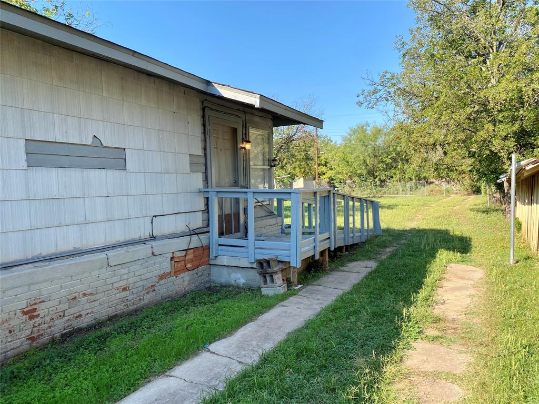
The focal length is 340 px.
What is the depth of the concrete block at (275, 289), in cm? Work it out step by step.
Edge pixels: (261, 292), (287, 288)
Real span ≈ 37.2 cm
Span in pixels = √((287 - 261)² + (292 - 288)²) = 26 px
Depth = focal length × real span / span in pixels = 340 × 37.2 / 26 = 486.5 cm
